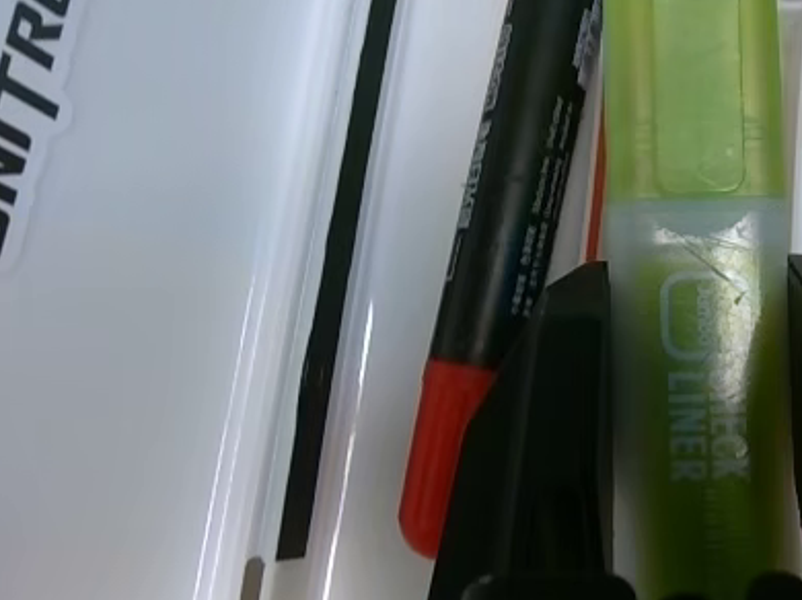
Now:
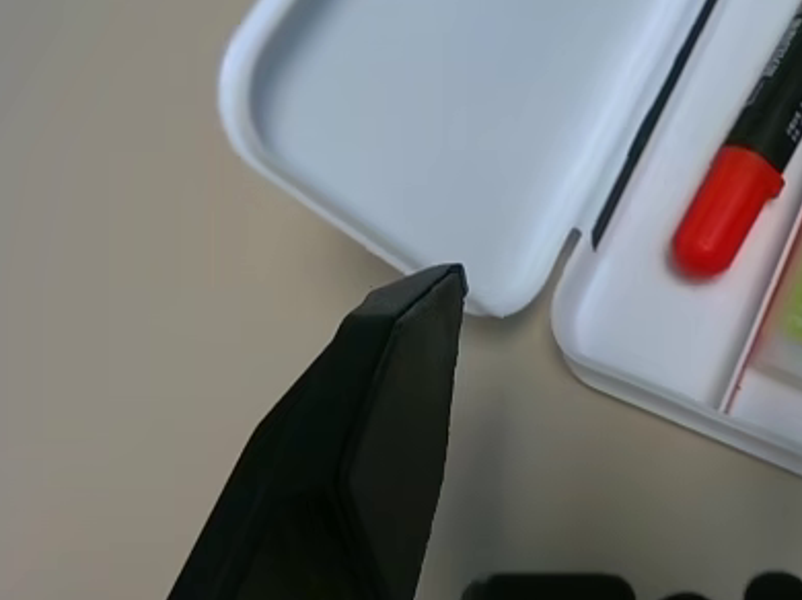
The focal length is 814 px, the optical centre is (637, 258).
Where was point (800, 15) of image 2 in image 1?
[488, 114]
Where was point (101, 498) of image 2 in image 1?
out of view
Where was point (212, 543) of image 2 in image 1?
on the gripper
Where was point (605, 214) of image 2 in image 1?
[298, 500]
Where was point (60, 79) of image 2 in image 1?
out of view
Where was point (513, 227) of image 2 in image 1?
out of view
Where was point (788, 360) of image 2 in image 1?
out of view
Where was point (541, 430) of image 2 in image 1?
out of view
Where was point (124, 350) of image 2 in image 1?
out of view
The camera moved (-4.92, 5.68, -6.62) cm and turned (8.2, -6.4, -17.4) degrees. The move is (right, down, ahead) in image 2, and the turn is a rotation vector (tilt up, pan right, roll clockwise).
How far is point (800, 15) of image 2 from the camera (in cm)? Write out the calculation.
In image 1: (488, 114)
Lens distortion: small
Corrected for the turn = (488, 114) rotated by (-8.2, 6.4, 17.4) degrees = (612, 208)
Disparity in y = 208 - 15 = 193 px
Pixels from centre = 208 - 258 = -50 px
Depth = (focal length * move down - pixels from centre * move ahead) / disparity = (814 * 5.68 - (-50) * (-6.62)) / 193 = (4623.52 - 331) / 193 = 4292.52 / 193 = 22.2 cm
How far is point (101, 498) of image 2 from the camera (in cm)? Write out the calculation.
In image 1: out of view, so can't triangulate
Estimated depth: about 19.8 cm
